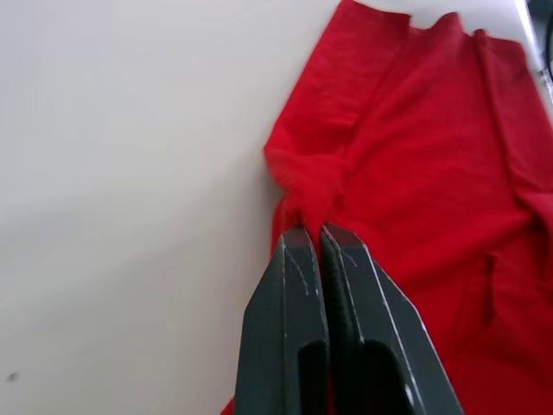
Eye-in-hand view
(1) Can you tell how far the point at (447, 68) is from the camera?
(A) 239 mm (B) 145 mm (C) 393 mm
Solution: (A)
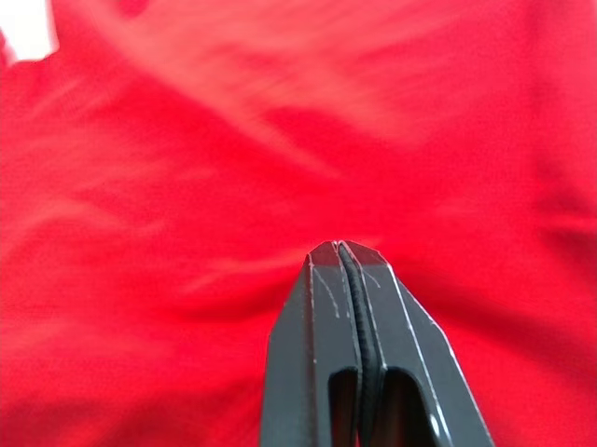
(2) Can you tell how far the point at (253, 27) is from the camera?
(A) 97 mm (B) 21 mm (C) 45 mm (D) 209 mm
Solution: (D)
